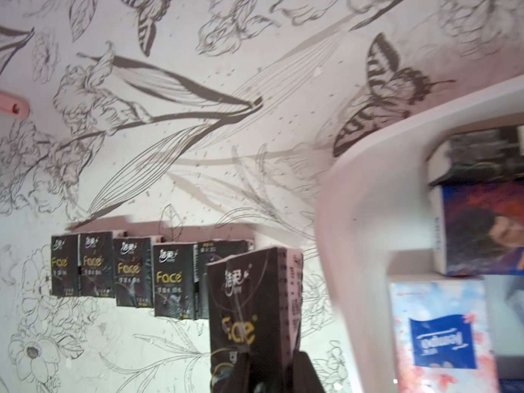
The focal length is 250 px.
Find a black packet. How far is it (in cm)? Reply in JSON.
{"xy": [65, 243], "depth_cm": 27.1}
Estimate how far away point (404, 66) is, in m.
0.189
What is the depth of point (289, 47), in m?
0.218
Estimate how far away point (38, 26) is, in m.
0.329
